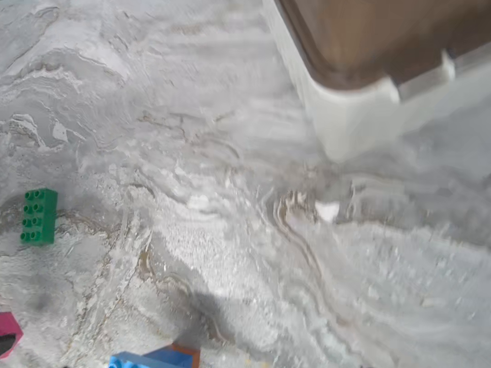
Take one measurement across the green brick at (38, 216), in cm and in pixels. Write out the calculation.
Actual size ~ 6.5 cm
Endpoints: (36, 245), (41, 188)
Size in pixels = sqrt((41 - 36)**2 + (245 - 188)**2) = 57 px
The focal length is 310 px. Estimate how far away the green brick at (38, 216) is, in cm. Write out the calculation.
Depth = focal length * actual size / size in pixels = 310 * 6.5 / 57 = 35.4 cm
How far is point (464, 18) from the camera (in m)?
0.14
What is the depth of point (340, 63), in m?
0.16
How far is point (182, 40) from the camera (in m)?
0.38
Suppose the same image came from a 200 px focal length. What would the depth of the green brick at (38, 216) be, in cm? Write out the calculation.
Depth = focal length * actual size / size in pixels = 200 * 6.5 / 57 = 22.8 cm
